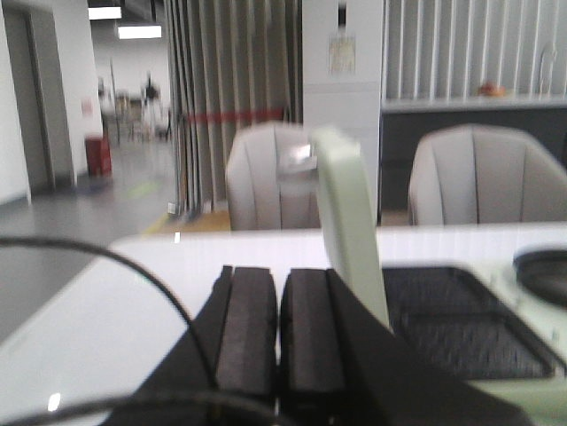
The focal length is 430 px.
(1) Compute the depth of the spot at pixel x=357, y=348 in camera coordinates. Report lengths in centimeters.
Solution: 7.6 centimeters from the camera.
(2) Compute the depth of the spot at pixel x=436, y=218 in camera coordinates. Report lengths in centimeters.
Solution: 133.1 centimeters from the camera.
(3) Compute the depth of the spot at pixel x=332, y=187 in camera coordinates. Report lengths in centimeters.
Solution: 31.8 centimeters from the camera.
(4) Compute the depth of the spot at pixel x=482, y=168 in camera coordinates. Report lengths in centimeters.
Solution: 138.0 centimeters from the camera.
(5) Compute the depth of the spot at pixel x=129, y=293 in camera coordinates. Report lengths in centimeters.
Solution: 66.4 centimeters from the camera.
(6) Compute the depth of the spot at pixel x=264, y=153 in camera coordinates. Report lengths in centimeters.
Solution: 175.6 centimeters from the camera.
